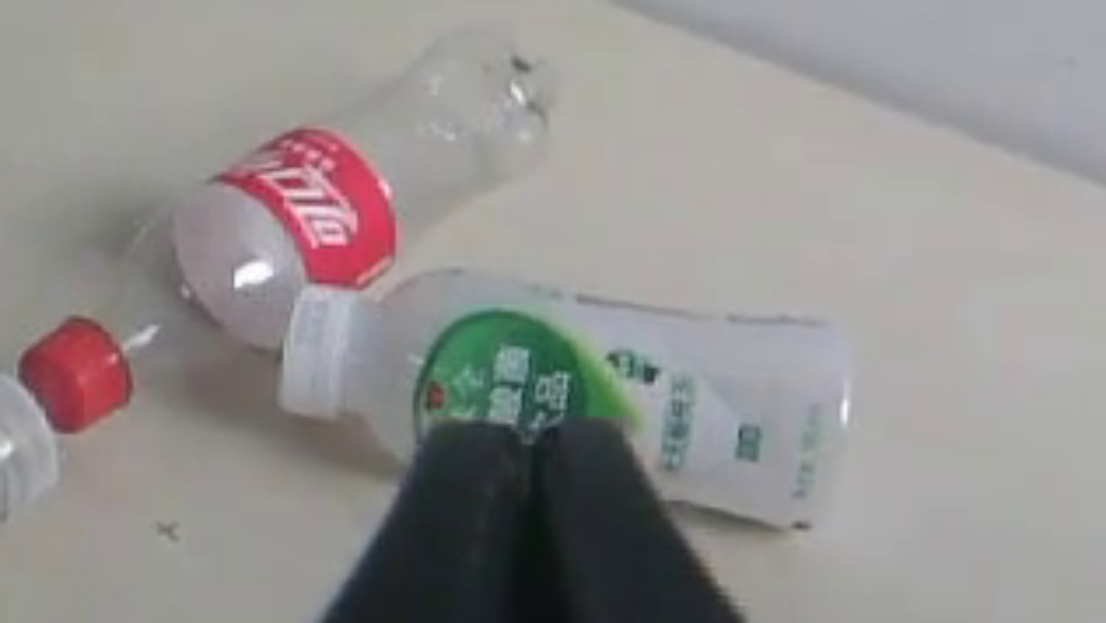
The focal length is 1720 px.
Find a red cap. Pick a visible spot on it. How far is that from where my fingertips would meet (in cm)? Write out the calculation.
Where the fingertips would meet: at (538, 560), depth: about 12.0 cm
Red cap: at (75, 365), depth: about 51.8 cm
Ahead = object depth - fingertip depth = 51.8 - 12.0 = 39.8 cm
Right of the fingertips: about -13.4 cm
Down from the fingertips: about 5.3 cm
Distance = sqrt(ahead^2 + right^2 + down^2) = sqrt(39.8^2 + (-13.4)^2 + 5.3^2) = 42.3 cm
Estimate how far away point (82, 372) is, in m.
0.519
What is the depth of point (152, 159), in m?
0.672
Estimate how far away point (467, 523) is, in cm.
9.9
